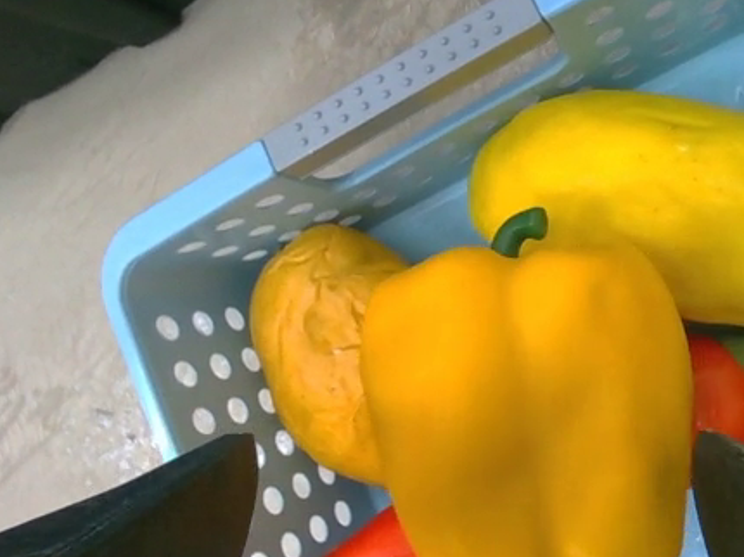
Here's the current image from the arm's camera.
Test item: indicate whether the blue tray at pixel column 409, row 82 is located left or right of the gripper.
left
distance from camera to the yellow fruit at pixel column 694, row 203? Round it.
~0.19 meters
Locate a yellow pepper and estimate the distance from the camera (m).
column 530, row 428, 0.15 meters
